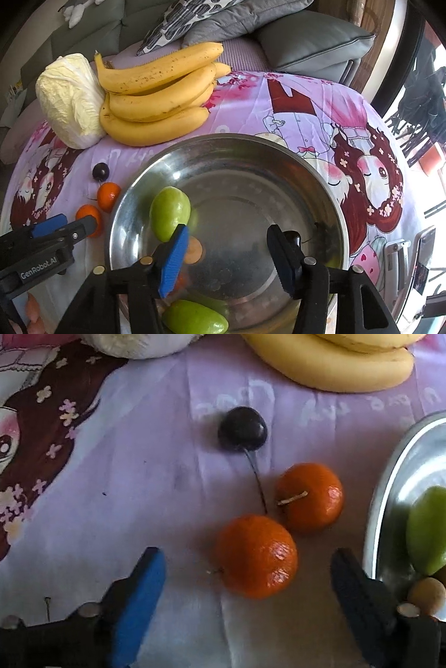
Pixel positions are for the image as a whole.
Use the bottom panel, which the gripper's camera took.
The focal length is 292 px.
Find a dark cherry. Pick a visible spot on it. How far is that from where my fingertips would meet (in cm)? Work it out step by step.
Where the fingertips would meet: pixel (245, 553), depth: about 13.1 cm
Dark cherry: pixel (242, 429), depth: about 16.0 cm
Forward = object depth - fingertip depth = 16.0 - 13.1 = 2.9 cm
Right of the fingertips: about -0.2 cm
Down from the fingertips: about -6.1 cm
Distance = sqrt(forward^2 + right^2 + down^2) = sqrt(2.9^2 + (-0.2)^2 + (-6.1)^2) = 6.8 cm
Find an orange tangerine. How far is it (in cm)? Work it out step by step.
Location: (256, 556)
Edge pixels: (219, 570), (294, 541)
Apparent span = sqrt((294 - 219)^2 + (570 - 541)^2) = 80 px
Real span: about 3.7 cm
Distance = focal length * real span / apparent span = 292 * 3.7 / 80 = 13.5 cm
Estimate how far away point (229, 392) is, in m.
0.183
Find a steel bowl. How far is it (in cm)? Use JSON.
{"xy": [391, 484], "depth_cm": 14.4}
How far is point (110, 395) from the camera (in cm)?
17.4
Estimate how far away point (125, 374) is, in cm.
18.1
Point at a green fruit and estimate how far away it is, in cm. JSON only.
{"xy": [434, 531], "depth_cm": 14.1}
